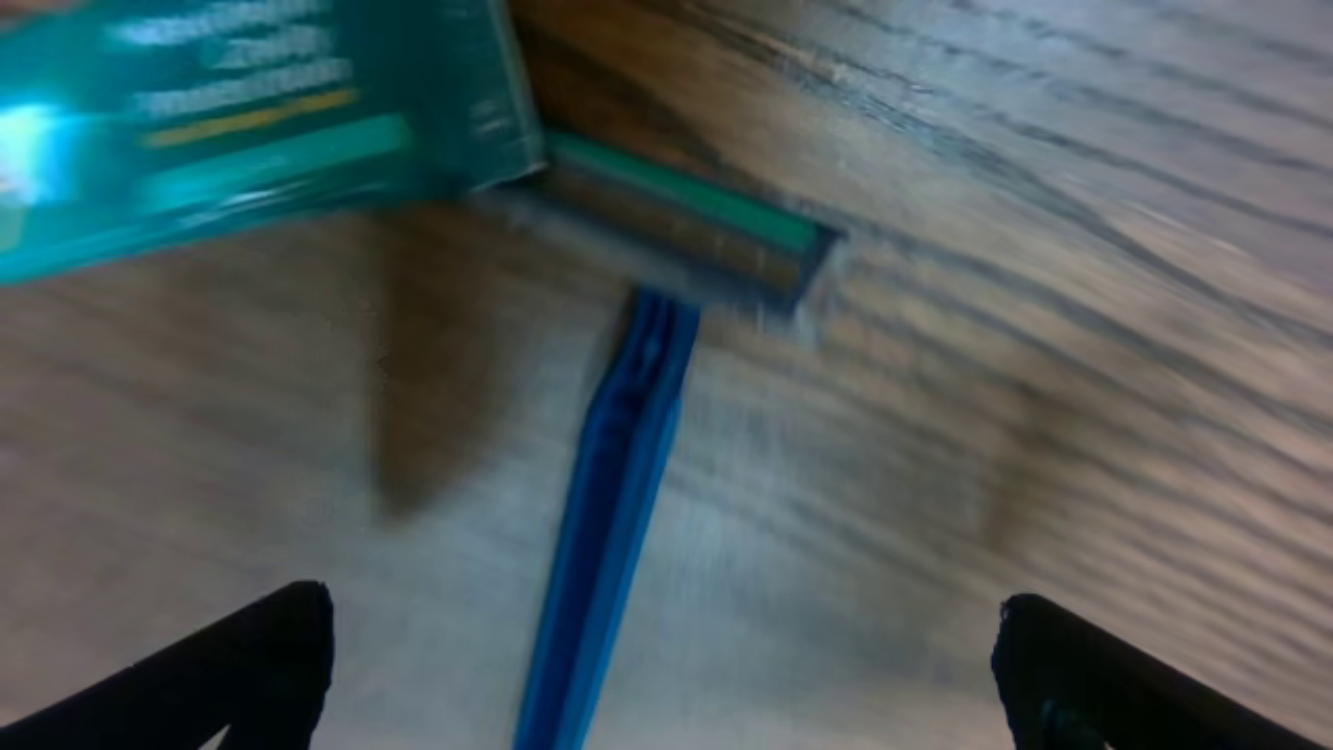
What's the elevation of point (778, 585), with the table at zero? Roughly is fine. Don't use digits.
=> Zero centimetres
